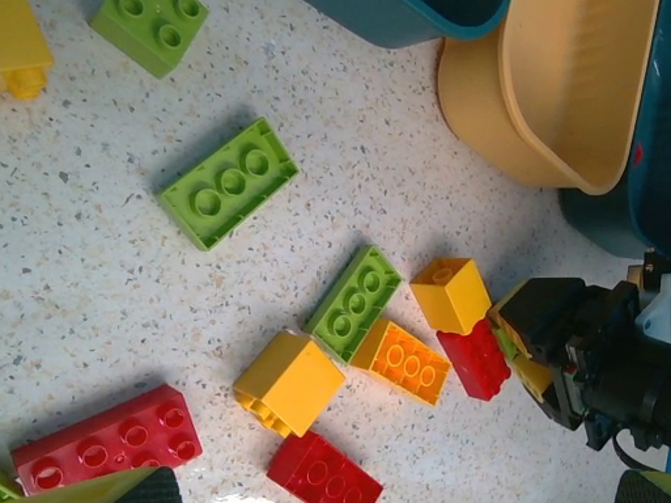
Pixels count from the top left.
> If I exchange the positions of the green square at (342, 322) and the green brick at (211, 201), which way does the green square at (342, 322) travel in this photo, right or left?
a: right
b: left
b
> If a person has spotted the green brick at (211, 201), is looking leftward in the picture the right advice for finding the green square at (342, 322)?
a: yes
b: no
b
> In a top-to-bottom list of what's in the photo, would the green brick at (211, 201) be placed ahead of the square yellow brick at (289, 384)?
a: yes
b: no
a
